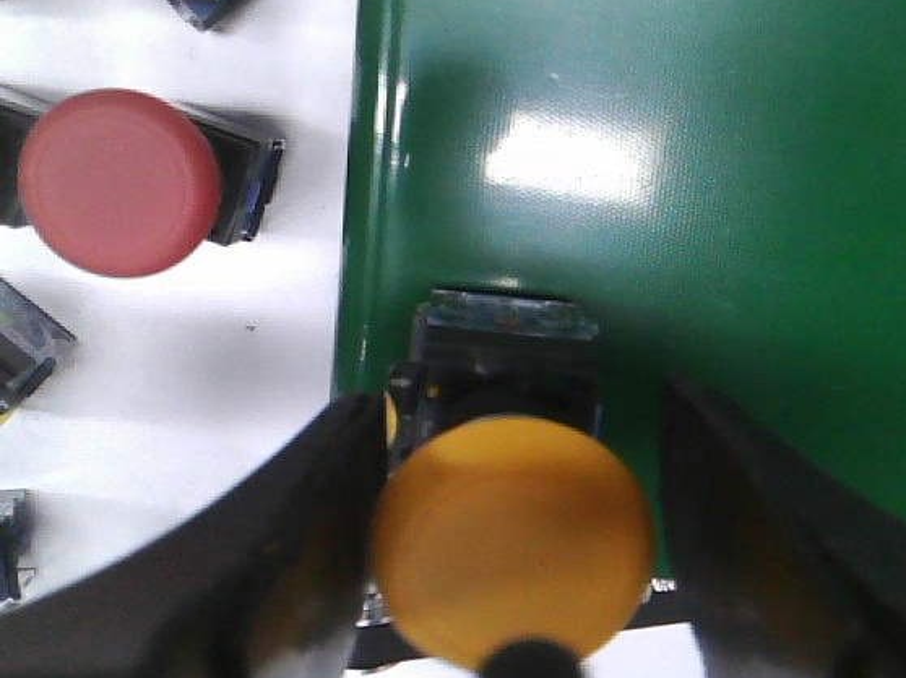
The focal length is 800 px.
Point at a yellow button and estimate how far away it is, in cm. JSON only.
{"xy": [513, 532], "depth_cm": 10.4}
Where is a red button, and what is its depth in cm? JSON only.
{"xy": [117, 171], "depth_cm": 16.2}
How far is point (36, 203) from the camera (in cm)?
16.2
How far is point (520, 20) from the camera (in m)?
0.17
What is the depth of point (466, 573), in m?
0.10
